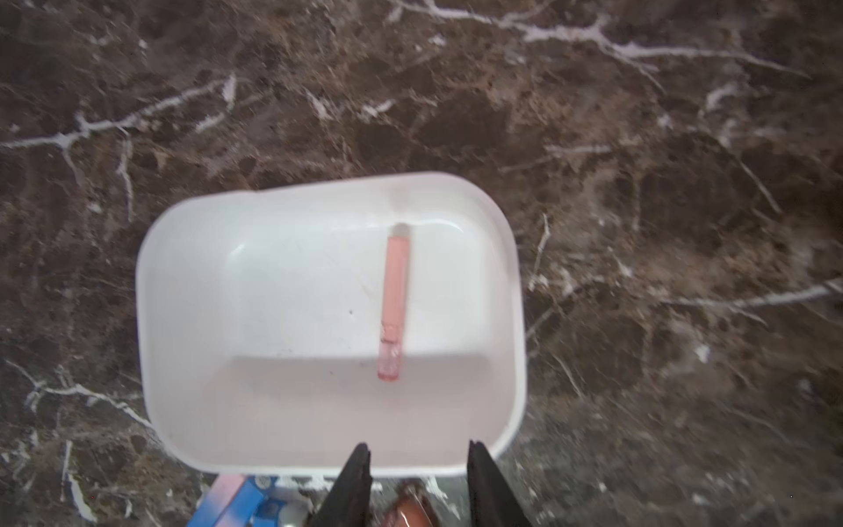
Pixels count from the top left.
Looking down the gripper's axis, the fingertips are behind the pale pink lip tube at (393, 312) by 129 mm.
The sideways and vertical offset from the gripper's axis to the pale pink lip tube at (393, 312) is 21 mm left and 47 mm down.
